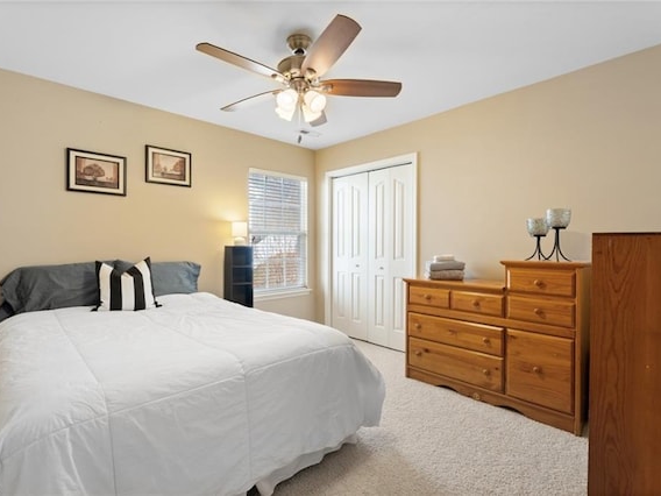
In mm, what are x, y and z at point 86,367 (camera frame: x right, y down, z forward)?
(-983, 481, 1338)

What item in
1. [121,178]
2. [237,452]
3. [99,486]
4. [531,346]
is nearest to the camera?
[99,486]

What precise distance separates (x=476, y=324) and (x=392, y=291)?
135 centimetres

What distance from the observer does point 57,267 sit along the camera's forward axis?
261 centimetres

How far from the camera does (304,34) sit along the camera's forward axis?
6.87 feet

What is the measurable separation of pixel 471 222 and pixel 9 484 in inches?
133

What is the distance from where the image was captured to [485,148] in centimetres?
317

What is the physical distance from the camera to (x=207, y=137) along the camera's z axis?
3.67m

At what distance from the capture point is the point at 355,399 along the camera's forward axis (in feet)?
6.36

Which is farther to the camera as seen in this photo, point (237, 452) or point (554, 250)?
point (554, 250)

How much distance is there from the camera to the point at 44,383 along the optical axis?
1175mm

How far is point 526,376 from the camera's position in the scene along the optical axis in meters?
2.43

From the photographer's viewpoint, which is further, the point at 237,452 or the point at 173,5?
the point at 173,5

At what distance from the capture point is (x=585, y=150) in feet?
8.61

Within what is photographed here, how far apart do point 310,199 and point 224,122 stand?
4.94 ft

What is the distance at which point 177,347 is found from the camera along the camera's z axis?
5.30ft

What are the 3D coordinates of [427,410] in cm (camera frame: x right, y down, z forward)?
(71, 119, 252)

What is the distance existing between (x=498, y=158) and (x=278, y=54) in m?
2.08

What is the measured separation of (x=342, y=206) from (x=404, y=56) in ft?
7.44

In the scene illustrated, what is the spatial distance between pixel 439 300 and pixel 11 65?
3779mm

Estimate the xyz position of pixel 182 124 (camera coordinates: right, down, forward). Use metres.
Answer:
(-1.53, -1.28, 3.46)

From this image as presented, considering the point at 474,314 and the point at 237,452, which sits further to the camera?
the point at 474,314

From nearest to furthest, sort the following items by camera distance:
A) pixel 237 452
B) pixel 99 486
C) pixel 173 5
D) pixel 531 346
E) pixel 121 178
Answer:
1. pixel 99 486
2. pixel 237 452
3. pixel 173 5
4. pixel 531 346
5. pixel 121 178
